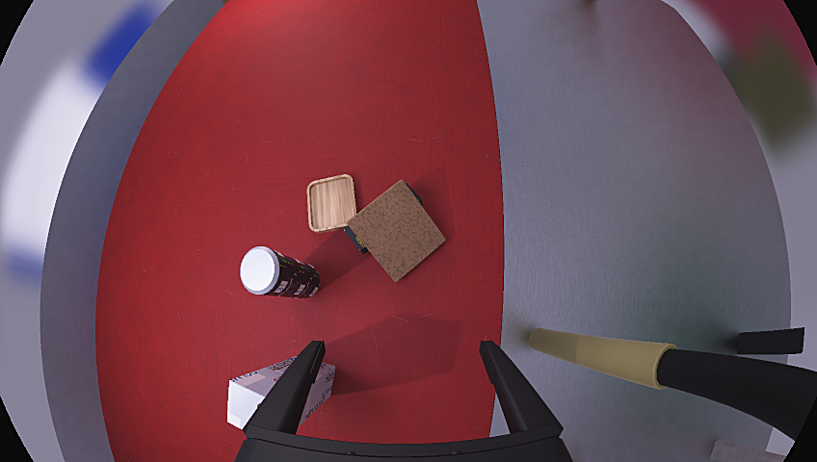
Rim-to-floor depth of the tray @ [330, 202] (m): 0.008 m
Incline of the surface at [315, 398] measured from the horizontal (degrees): 90 deg
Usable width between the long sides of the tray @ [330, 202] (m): 0.069 m
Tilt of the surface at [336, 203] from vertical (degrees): 90 deg
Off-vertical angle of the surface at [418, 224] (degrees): 62 deg
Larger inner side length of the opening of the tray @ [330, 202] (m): 0.078 m
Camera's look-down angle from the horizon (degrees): 75 deg
